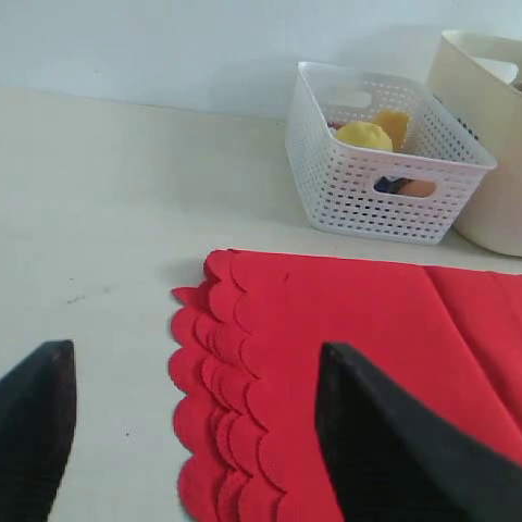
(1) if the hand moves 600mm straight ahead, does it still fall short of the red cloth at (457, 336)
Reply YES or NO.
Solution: NO
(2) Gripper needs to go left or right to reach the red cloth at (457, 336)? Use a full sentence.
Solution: To line up with the red cloth at (457, 336), the gripper must shift right.
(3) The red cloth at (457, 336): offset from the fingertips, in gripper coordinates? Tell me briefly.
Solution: Shift 189mm right, 134mm down and 243mm forward.
